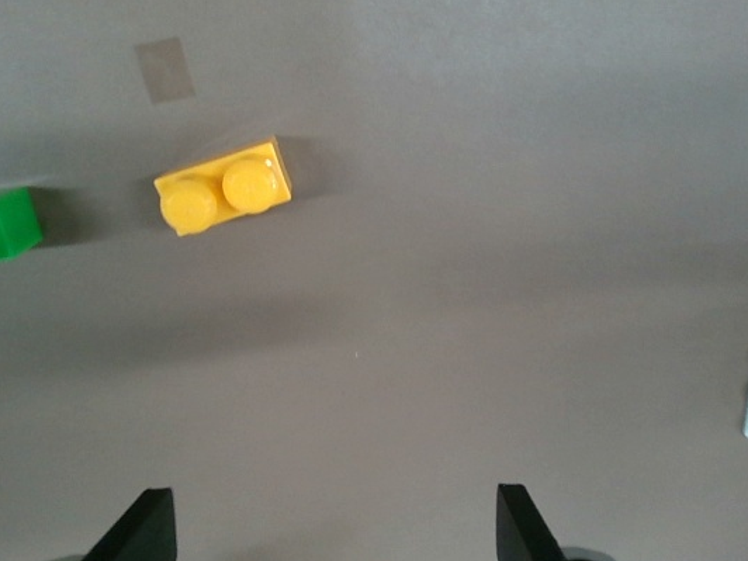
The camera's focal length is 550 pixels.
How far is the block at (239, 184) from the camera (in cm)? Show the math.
Real size ≈ 6.4 cm
Opposite edges: (162, 211), (285, 169)
Size in pixels = √((285 - 162)² + (211 - 169)²) = 130 px
Distance from the camera = focal length × real size / size in pixels = 550 × 6.4 / 130 = 27.1 cm
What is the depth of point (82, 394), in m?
0.347
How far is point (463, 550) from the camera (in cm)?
44.2
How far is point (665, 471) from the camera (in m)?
0.444
